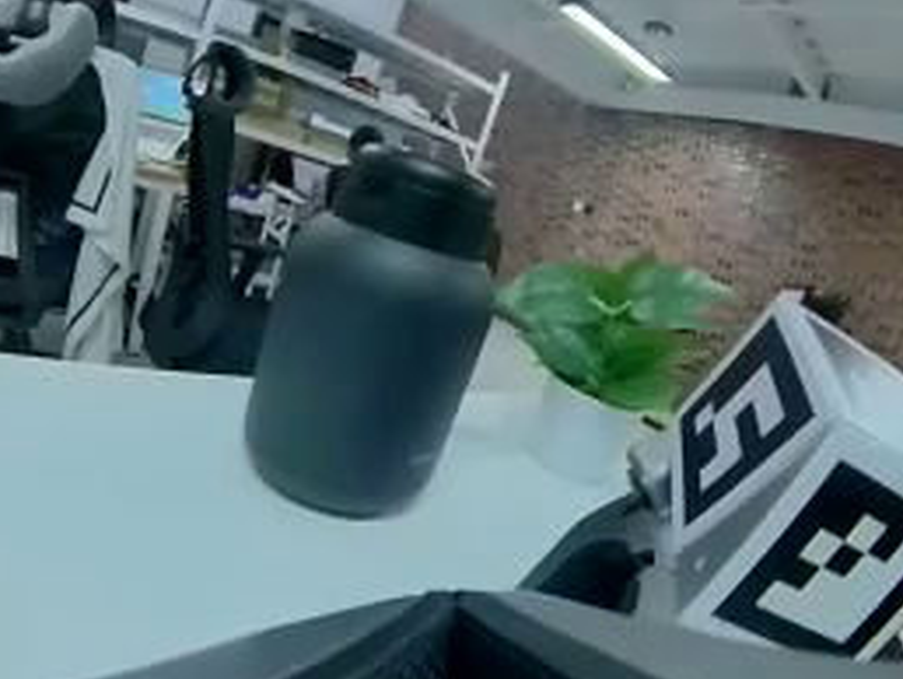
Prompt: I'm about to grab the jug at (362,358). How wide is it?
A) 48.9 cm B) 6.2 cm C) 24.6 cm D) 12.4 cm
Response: D) 12.4 cm

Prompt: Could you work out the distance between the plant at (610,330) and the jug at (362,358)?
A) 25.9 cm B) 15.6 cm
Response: A) 25.9 cm

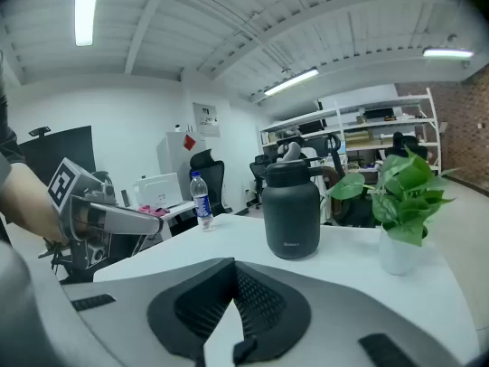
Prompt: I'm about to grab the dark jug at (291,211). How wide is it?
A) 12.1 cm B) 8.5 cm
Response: A) 12.1 cm

